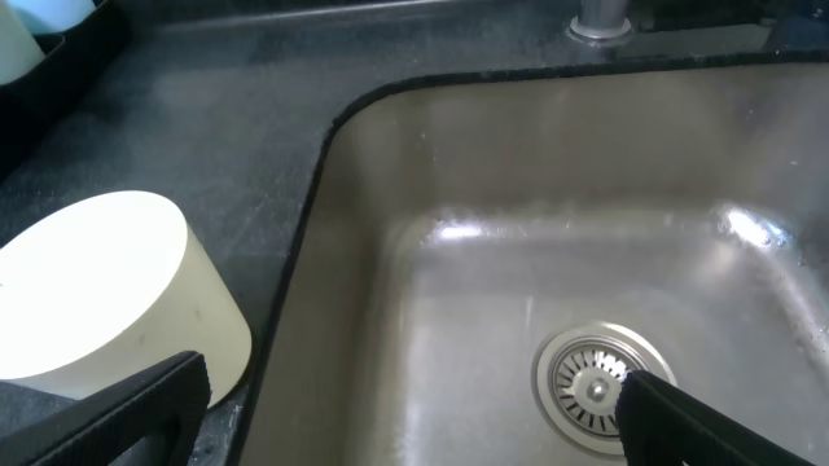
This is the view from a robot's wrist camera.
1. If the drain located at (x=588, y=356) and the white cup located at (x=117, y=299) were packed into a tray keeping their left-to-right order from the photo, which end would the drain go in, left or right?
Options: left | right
right
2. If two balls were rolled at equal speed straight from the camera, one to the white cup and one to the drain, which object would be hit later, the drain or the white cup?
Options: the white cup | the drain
the drain
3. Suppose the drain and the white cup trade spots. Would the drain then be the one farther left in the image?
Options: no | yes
yes
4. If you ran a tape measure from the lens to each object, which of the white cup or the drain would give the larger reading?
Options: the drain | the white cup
the drain
